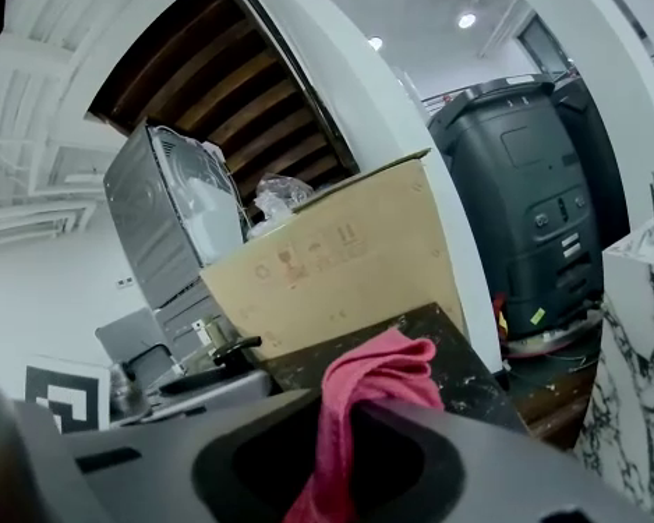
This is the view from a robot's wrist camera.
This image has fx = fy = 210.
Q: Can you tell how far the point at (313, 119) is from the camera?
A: about 165.2 cm
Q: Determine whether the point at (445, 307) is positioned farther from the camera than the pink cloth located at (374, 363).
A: yes
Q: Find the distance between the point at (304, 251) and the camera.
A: about 38.4 cm
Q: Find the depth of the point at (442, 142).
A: about 67.7 cm
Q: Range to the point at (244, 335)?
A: about 48.5 cm
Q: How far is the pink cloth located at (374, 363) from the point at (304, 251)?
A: about 30.2 cm
